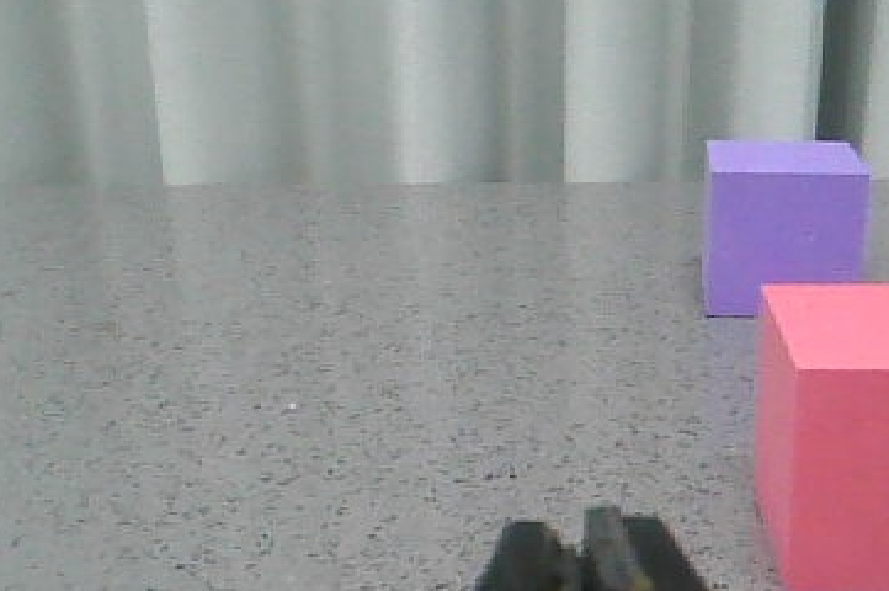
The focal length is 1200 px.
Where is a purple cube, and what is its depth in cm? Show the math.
Location: (786, 200)
Edge pixels: (707, 227), (865, 227)
Span in the image = 865 - 707 = 158 px
Physical span ~ 6.1 cm
Distance from the camera = focal length * physical span / span in the image = 1200 * 6.1 / 158 = 46.3 cm
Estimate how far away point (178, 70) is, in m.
0.675
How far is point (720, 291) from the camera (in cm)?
48.2
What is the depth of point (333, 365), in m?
0.439
